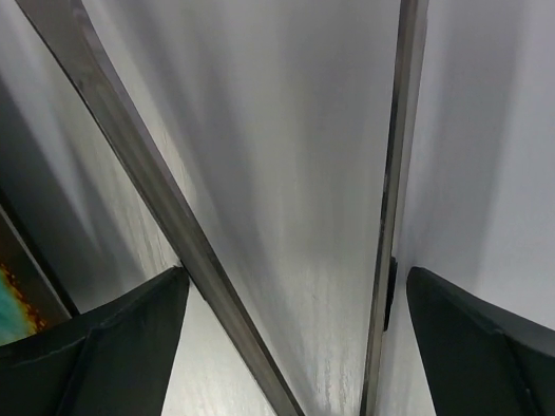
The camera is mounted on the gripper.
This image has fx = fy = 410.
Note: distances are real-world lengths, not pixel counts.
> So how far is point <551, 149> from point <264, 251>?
9.9 centimeters
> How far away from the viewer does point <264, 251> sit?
14.6 centimeters
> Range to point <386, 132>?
12.7 centimeters
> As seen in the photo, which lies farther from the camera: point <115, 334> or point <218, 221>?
point <218, 221>
